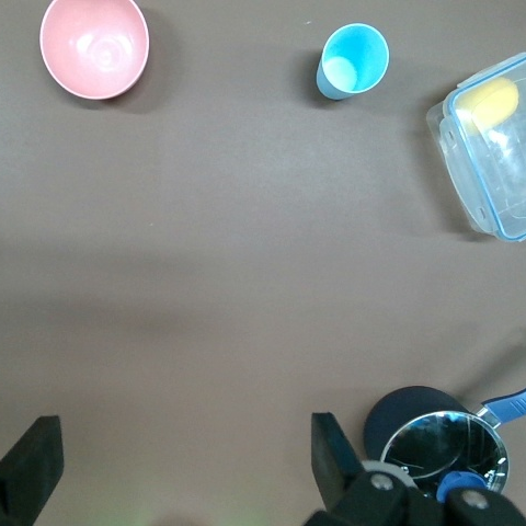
I'd like to know the width of the blue cup at (353, 65). (in centimetres) A rough figure will do. Reply in plain English. The span of the blue cup at (353, 65) from edge to edge is 8 centimetres.
